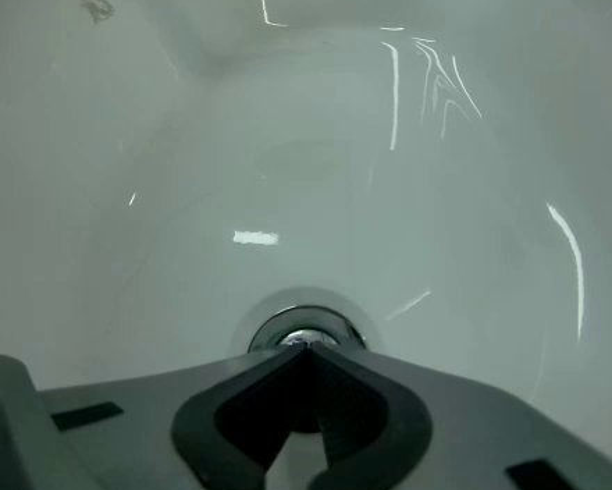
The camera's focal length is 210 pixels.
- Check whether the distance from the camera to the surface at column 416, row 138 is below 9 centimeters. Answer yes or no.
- No
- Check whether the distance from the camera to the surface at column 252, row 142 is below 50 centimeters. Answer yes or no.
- Yes
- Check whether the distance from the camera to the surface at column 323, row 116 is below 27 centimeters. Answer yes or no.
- Yes
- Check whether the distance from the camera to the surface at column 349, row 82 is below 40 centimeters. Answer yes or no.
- Yes
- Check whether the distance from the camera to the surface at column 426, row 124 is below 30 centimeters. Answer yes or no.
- Yes
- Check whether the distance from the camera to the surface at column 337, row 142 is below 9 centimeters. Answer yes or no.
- No
